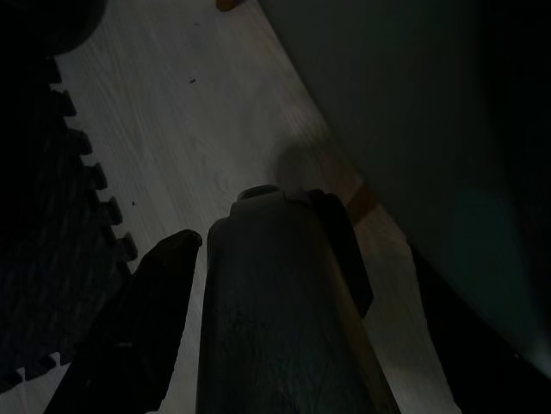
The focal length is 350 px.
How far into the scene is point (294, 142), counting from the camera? 17.6 in
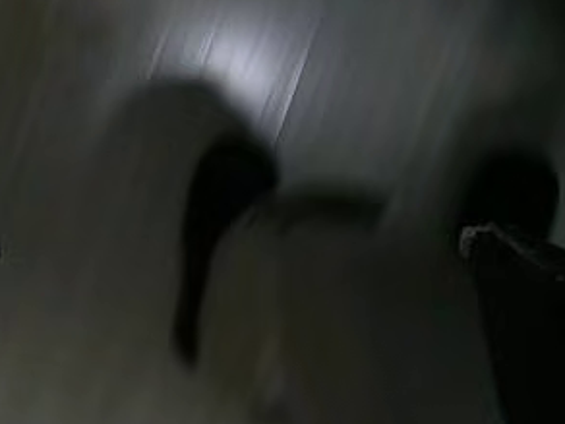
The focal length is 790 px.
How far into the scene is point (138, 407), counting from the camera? 25.1 in
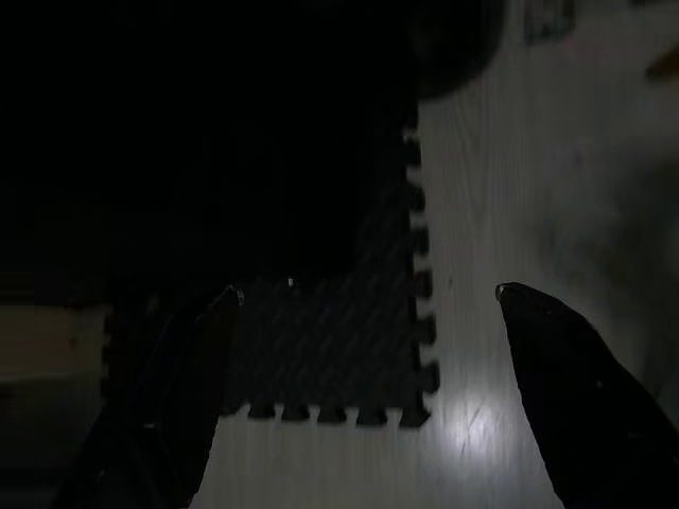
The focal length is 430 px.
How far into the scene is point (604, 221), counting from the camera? 16.8 in
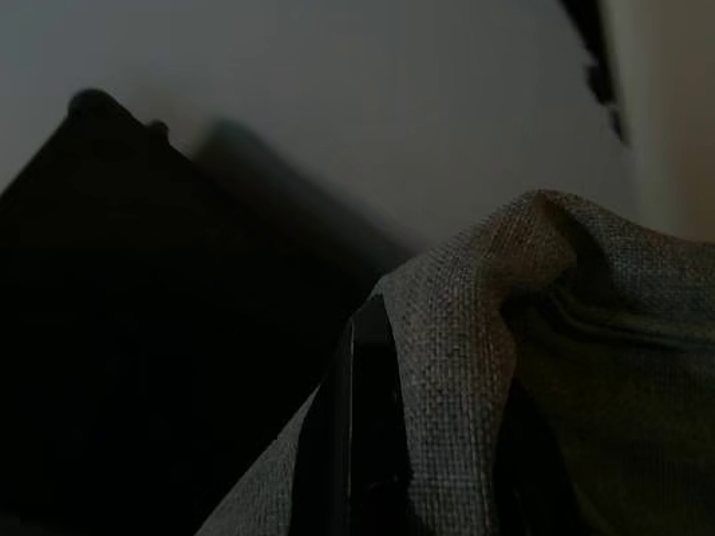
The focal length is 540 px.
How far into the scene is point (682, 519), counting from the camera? 3.7 in
